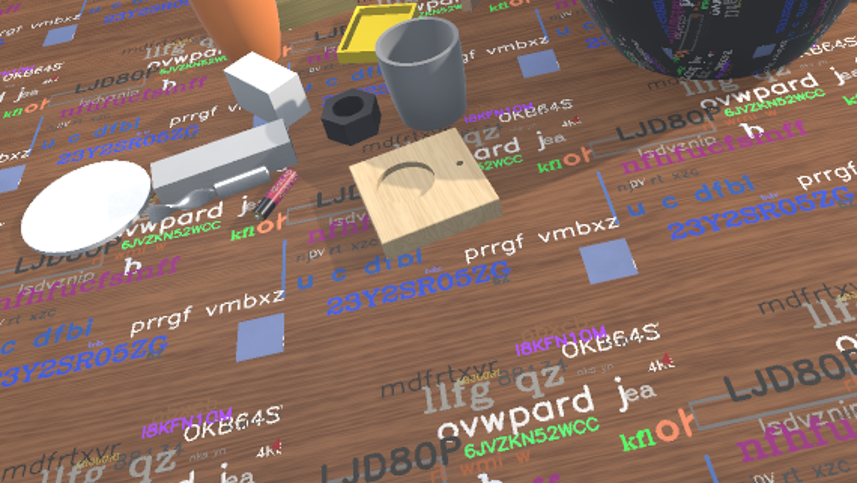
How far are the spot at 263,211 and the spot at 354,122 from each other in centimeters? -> approximately 9.3 cm
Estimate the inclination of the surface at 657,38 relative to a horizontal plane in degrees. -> approximately 70 deg
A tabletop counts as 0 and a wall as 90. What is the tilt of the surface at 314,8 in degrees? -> approximately 90 deg
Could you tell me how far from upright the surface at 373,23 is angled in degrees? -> approximately 89 deg
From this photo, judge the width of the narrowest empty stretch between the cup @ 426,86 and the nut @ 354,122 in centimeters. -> approximately 1.2 cm
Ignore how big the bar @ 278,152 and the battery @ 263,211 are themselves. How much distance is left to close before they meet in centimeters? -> approximately 1.3 cm
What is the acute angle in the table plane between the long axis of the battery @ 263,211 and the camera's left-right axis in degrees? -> approximately 64 deg
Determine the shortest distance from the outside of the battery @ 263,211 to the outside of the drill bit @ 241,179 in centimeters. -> approximately 0.9 cm
